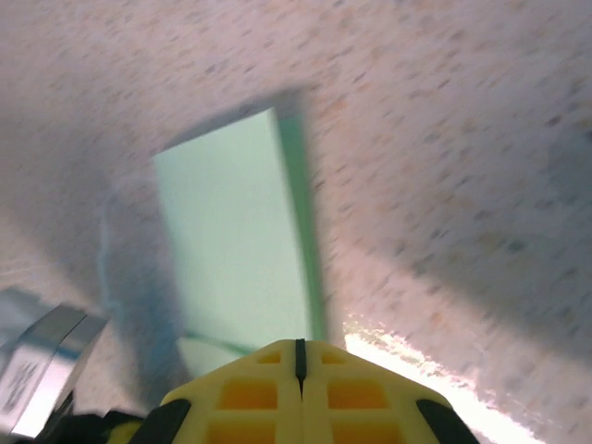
What distance separates the spot at pixel <241, 165> from the camera (inches)? -> 6 in
What distance separates the spot at pixel <93, 394> from the camera (inches)? -> 12 in
What distance separates the spot at pixel <557, 80> from the camera (inches)? -> 3 in
What distance separates the spot at pixel <362, 257> from the camera (inches)? -> 5 in
What distance separates the spot at pixel <292, 265> from the camera (inches)? -> 6 in
What distance separates the spot at pixel <254, 113> from the camera (inches)? -> 6 in
What's the length of the vector from the spot at pixel <241, 165> to the spot at pixel <93, 394> (inches)? -> 11 in
Could you tell me how far apart the spot at pixel <362, 257> and the spot at pixel <254, 113> really are (inches)? -> 3 in
